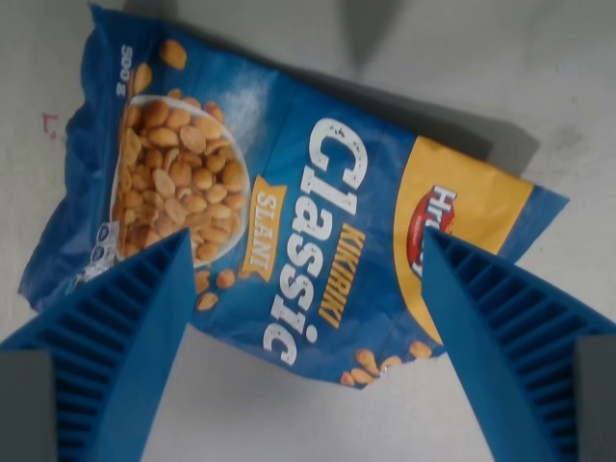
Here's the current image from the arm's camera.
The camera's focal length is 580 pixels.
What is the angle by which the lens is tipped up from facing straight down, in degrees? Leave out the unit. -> 22
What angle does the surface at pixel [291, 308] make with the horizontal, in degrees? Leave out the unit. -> 18
